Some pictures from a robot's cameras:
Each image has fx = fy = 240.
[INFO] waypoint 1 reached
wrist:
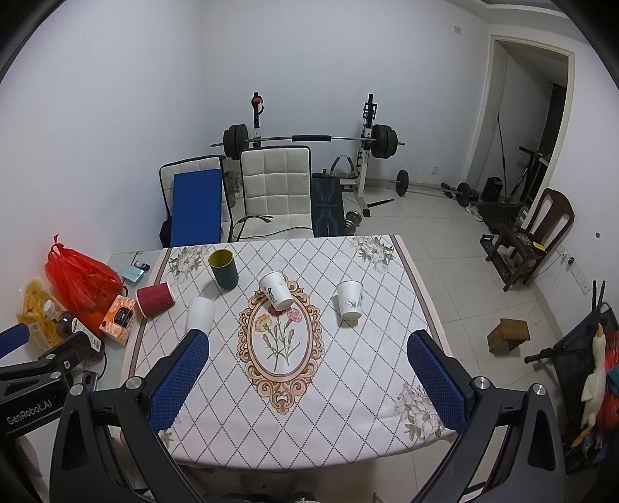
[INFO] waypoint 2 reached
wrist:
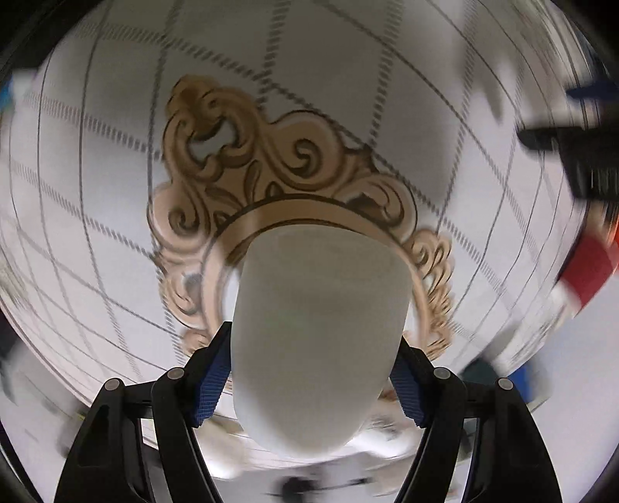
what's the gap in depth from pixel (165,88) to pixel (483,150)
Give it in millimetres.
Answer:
22
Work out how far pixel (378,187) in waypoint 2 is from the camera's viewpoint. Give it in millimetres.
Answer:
97
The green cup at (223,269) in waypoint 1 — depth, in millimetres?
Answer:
612
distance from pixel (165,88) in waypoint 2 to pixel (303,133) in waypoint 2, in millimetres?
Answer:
63
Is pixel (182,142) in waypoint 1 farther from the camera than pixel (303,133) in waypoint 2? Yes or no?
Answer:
yes
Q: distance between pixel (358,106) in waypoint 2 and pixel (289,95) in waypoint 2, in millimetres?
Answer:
28
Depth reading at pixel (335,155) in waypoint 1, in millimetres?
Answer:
2285
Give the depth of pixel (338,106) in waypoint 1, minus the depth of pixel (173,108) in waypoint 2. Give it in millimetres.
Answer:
1838
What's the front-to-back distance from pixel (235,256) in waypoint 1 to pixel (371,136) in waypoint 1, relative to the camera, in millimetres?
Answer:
1135
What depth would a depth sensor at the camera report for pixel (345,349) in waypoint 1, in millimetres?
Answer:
550
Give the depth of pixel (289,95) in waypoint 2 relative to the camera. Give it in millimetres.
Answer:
74
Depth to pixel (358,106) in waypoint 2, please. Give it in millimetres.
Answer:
77
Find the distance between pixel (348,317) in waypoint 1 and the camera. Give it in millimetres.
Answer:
591
